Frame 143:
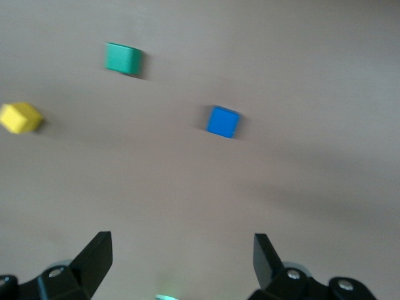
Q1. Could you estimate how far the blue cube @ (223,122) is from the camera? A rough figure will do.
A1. Around 467 mm.

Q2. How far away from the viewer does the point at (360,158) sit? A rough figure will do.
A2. Around 494 mm.

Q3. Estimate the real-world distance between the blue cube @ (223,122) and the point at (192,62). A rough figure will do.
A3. Around 141 mm.

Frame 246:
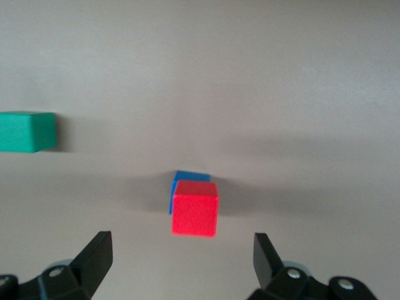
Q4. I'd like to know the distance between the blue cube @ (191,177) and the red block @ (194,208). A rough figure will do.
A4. Around 83 mm.

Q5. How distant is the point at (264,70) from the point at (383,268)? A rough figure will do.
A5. Around 370 mm.

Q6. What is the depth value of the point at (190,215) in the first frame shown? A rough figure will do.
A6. Around 591 mm.

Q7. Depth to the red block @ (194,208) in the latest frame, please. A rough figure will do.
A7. Around 270 mm.

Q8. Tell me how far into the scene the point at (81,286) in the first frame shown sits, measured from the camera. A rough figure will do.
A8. Around 114 mm.

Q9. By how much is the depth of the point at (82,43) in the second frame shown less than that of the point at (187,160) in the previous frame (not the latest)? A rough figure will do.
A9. 228 mm.

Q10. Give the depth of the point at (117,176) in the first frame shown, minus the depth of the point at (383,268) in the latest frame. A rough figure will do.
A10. 203 mm.

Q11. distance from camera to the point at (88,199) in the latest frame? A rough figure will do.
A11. Around 370 mm.

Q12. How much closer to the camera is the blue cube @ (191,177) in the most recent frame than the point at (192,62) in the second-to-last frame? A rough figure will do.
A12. 142 mm.

